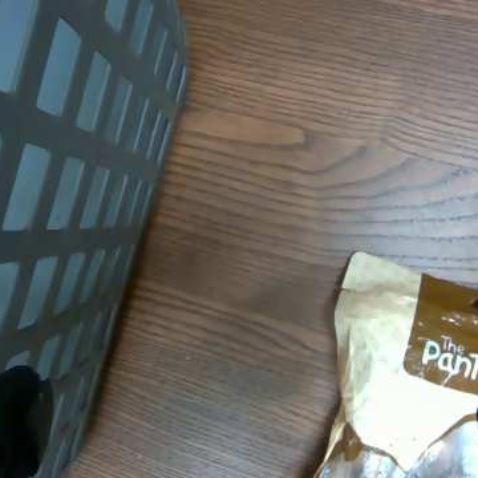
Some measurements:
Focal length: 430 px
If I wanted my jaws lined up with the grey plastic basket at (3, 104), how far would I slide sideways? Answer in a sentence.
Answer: In the left-right direction, the grey plastic basket at (3, 104) is displaced from the claw by 7.3 centimetres left.
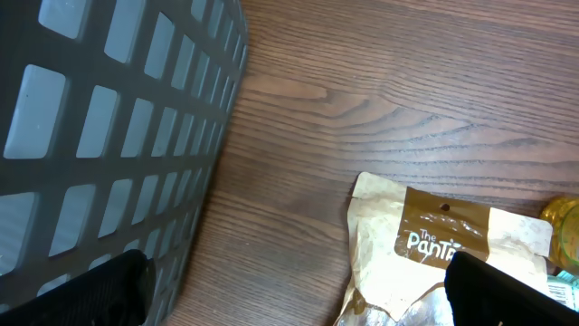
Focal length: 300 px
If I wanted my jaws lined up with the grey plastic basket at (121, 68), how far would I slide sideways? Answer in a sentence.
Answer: In the left-right direction, the grey plastic basket at (121, 68) is displaced from the claw by 7.3 centimetres left.
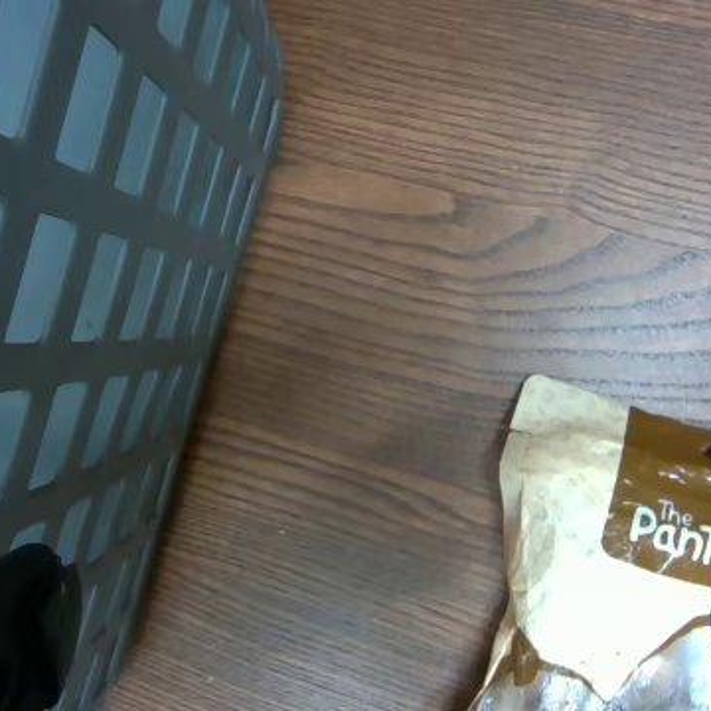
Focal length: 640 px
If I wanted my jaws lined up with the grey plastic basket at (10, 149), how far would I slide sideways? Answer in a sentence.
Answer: In the left-right direction, the grey plastic basket at (10, 149) is displaced from the claw by 7.0 centimetres left.
